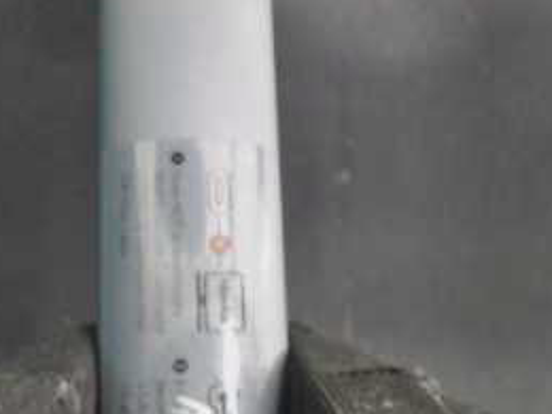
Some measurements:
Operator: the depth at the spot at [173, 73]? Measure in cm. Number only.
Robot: 15
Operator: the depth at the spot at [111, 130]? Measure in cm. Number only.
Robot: 15
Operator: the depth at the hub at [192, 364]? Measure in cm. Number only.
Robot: 14
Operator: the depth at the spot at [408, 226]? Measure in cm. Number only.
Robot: 25
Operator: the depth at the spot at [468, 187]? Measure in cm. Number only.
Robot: 26
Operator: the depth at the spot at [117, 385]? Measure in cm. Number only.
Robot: 14
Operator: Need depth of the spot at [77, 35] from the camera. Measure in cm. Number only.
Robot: 25
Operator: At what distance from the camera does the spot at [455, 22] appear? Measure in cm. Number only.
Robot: 26
